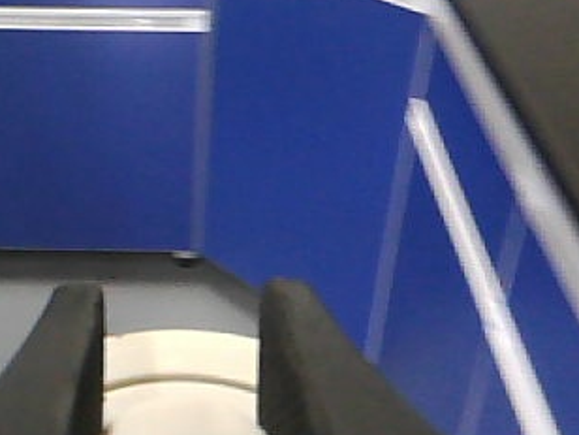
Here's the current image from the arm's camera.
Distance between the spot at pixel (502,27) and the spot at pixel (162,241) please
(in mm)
The distance is about 906mm.
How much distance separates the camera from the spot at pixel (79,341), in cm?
That's 9.9cm.
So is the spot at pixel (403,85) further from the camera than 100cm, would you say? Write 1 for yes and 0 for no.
1
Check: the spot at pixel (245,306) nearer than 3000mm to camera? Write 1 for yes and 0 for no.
1
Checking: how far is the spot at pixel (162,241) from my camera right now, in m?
Somewhere near 1.635m.
